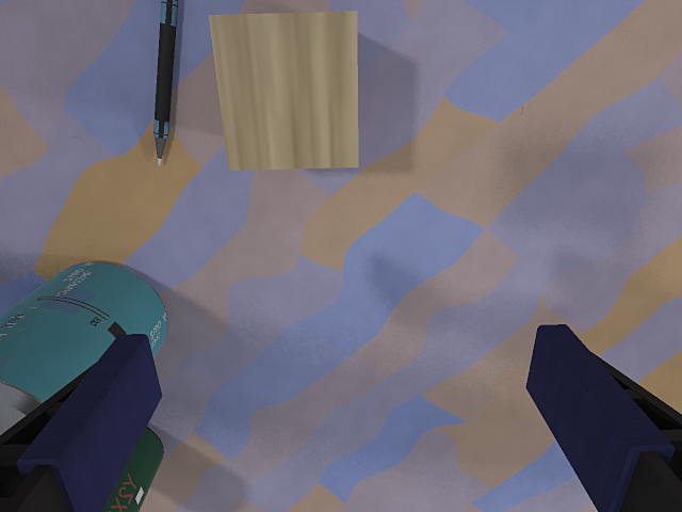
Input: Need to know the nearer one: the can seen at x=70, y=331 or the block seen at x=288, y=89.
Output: the block
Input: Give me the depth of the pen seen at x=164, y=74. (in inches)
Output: 8.3 in
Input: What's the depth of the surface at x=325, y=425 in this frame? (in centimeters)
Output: 30.9 cm
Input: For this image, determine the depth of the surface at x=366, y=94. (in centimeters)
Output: 22.2 cm
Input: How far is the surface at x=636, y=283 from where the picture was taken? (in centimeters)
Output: 26.7 cm
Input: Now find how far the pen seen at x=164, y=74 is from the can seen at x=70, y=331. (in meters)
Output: 0.129 m
